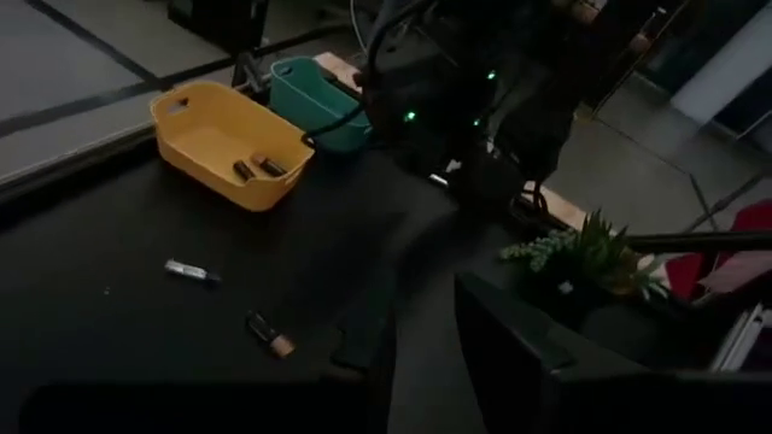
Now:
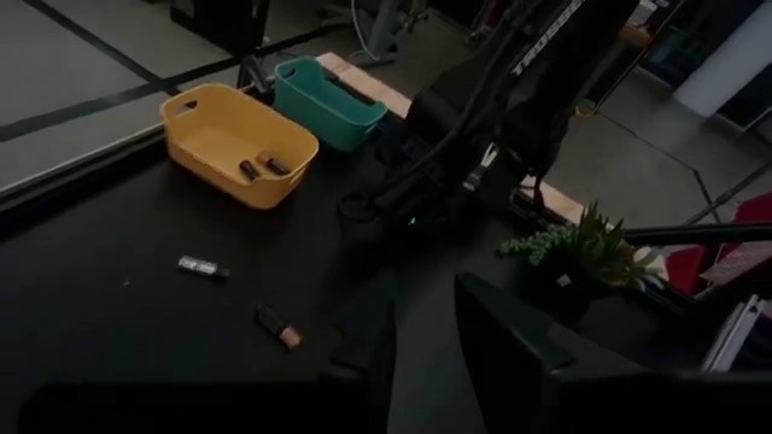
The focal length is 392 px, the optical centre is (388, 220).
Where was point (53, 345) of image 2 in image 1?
[28, 354]
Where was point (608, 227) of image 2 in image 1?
[611, 233]
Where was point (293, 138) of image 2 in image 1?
[289, 138]
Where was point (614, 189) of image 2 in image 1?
[612, 195]
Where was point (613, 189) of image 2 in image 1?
[610, 195]
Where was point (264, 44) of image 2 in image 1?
[263, 44]
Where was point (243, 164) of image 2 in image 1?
[236, 164]
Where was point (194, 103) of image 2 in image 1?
[186, 100]
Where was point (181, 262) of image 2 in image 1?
[167, 266]
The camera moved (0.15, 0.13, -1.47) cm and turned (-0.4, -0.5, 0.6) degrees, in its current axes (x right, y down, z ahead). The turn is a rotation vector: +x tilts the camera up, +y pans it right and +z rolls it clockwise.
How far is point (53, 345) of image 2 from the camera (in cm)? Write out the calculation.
Match in image 1: (28, 354)
Lens distortion: small
Corrected for the turn = (28, 354) rotated by (0.4, 0.5, -0.6) degrees = (36, 354)
Parallax in x = 36 - 53 = -17 px
Pixels from centre = 36 - 388 = -352 px
Depth = (focal length × move right - pixels from centre × move ahead) / parallax = (392 × 0.15 - (-352) × (-1.47)) / (-17) = (58.8 - 517.44) / (-17) = -458.64 / (-17) = 27.0 cm
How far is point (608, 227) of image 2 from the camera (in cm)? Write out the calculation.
Match in image 1: (611, 233)
Lens distortion: small
Corrected for the turn = (611, 233) rotated by (0.4, 0.5, -0.6) degrees = (616, 228)
Parallax in x = 616 - 608 = 8 px, too small to triangulate
Estimated depth ≈ 49.7 cm
